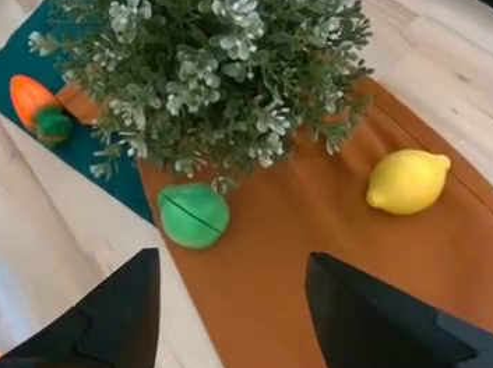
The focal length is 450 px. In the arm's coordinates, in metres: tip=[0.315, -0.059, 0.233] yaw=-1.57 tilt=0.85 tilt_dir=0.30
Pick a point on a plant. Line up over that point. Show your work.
Plant: at (215, 36)
Going straight down, the gripper lands at: (308, 358)
Offset right in the image: about -0.011 m
Offset up in the image: about 0.123 m
Image right, in the arm's axes = (cos(yaw), sin(yaw)) = (cos(-1.57), sin(-1.57)) = (0.001, -1.000)
Image up, in the arm's axes = (-sin(yaw), cos(yaw)) = (1.000, 0.001)
Move = offset right * image right + offset up * image up = -0.011 * (0.001, -1.000) + 0.123 * (1.000, 0.001) = (0.123, 0.011) m
Target = tip + move = (0.315, -0.059) + (0.123, 0.011) = (0.438, -0.048) m
Distance to move = sqrt(0.123^2 + 0.011^2) = 0.123 m
Lined up before the move (within 0.02 m)? 0.123 >= 0.02, so no
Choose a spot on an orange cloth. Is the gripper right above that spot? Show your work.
Orange cloth: at (369, 243)
Going straight down, the gripper lands at: (308, 358)
Offset right in the image: about 0.052 m
Offset up in the image: about 0.075 m
Image right, in the arm's axes = (cos(yaw), sin(yaw)) = (cos(-1.57), sin(-1.57)) = (0.001, -1.000)
Image up, in the arm's axes = (-sin(yaw), cos(yaw)) = (1.000, 0.001)
Move = offset right * image right + offset up * image up = 0.052 * (0.001, -1.000) + 0.075 * (1.000, 0.001) = (0.075, -0.052) m
Target = tip + move = (0.315, -0.059) + (0.075, -0.052) = (0.390, -0.111) m
Distance to move = sqrt(0.075^2 + (-0.052)^2) = 0.091 m
Lined up (within 0.02 m)? 0.091 >= 0.02, so no
